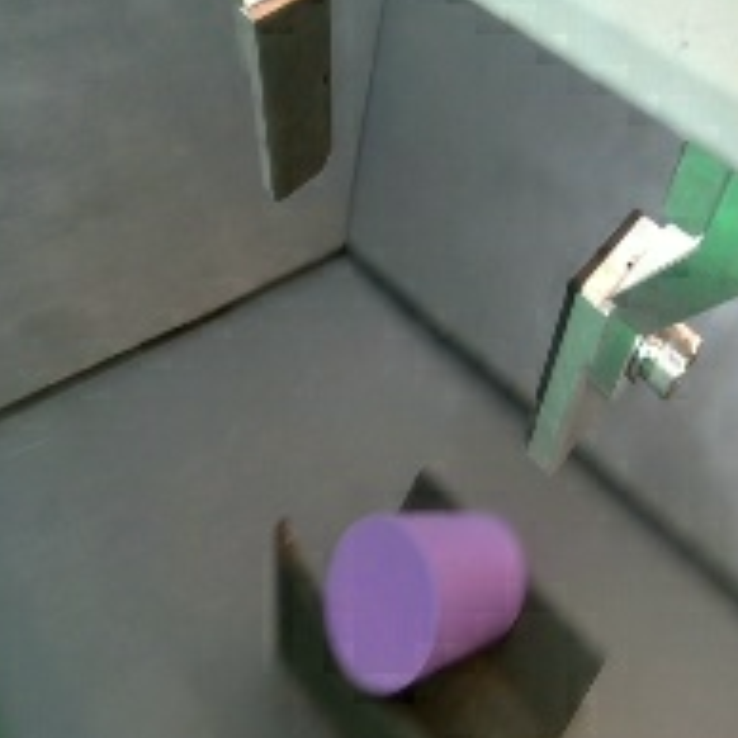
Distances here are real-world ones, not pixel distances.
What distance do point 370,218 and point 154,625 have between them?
319mm

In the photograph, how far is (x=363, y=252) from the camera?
0.52 meters

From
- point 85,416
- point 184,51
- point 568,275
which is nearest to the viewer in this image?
point 85,416

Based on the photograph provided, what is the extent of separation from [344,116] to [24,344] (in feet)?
0.99

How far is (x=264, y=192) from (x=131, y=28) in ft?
0.42

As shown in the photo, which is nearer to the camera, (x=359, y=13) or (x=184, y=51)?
(x=184, y=51)

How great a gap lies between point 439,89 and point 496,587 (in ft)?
1.20

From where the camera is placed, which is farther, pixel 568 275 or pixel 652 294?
pixel 568 275

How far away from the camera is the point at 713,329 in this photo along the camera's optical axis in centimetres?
38.2

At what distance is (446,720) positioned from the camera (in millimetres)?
279

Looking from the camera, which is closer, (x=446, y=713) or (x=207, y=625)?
(x=446, y=713)

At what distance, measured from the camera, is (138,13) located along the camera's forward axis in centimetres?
44.5

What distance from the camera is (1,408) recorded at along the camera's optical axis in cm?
37.5

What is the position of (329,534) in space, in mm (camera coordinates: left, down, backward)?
(23, 73, -349)

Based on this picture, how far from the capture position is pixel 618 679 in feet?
1.01

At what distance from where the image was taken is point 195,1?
471 millimetres

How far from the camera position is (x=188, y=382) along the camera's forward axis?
16.37 inches

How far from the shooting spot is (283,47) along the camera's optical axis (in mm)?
146

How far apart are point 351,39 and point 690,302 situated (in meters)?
0.51

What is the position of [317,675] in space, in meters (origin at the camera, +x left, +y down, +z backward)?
(0.023, 0.105, -0.268)

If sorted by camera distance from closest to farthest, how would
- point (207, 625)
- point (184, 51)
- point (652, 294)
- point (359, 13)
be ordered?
point (652, 294) → point (207, 625) → point (184, 51) → point (359, 13)

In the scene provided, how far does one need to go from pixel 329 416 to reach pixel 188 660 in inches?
6.21

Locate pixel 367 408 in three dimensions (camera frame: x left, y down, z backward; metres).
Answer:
(0.001, 0.021, -0.418)
